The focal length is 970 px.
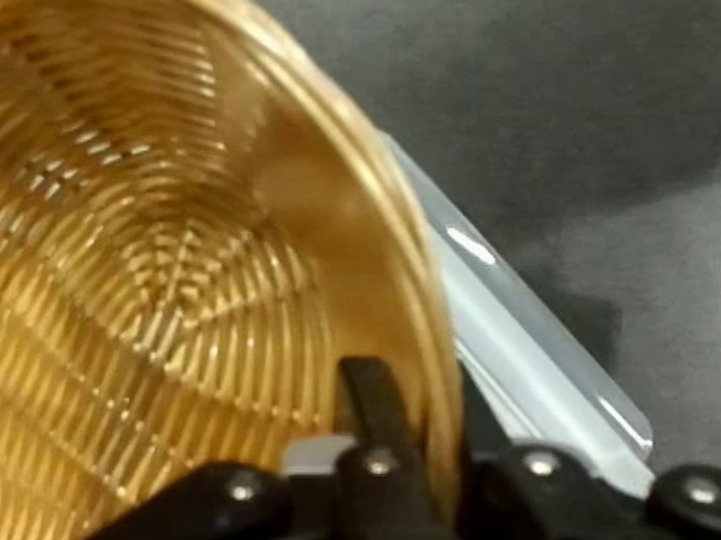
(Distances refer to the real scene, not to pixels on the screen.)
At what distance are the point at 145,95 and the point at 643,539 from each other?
134 millimetres

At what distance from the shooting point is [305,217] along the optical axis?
0.196m

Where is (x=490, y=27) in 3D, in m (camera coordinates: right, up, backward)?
(0.037, 0.071, -0.294)

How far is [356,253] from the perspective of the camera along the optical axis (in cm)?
17.5

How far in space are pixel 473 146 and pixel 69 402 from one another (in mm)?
143

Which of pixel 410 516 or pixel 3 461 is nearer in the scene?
pixel 410 516

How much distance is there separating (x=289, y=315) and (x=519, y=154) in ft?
0.373

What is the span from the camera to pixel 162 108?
20.0 centimetres

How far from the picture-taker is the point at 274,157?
0.623ft

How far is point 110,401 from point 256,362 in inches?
1.58

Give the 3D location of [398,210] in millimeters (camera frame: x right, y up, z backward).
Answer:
(5, 9, -150)

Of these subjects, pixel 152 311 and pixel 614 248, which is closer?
pixel 152 311

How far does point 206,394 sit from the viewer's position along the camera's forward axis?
218 millimetres

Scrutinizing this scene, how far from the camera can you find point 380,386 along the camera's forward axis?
0.155 metres

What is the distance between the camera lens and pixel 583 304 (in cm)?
29.4

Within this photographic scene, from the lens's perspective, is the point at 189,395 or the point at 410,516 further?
the point at 189,395

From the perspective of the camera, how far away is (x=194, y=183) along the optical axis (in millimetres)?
215

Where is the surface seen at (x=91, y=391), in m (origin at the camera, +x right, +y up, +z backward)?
(-0.065, -0.029, -0.227)

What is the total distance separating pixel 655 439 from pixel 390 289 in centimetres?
16.2

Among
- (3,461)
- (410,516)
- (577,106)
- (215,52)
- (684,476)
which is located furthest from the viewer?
(577,106)

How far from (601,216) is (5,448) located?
0.584 ft

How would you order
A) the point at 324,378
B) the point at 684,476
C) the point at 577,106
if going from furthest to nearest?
the point at 577,106 → the point at 324,378 → the point at 684,476

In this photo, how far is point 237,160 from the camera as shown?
0.203 metres
